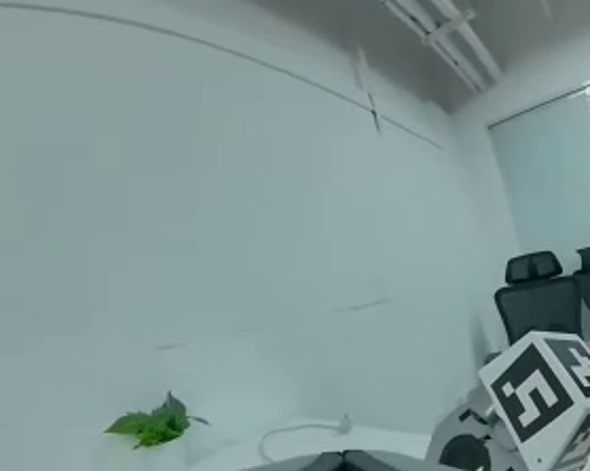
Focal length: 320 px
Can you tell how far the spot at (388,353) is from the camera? 136.8 cm, roughly.
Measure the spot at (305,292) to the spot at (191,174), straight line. Roughly 58.1 cm.
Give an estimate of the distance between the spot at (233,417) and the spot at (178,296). My estimate is 39.6 cm.
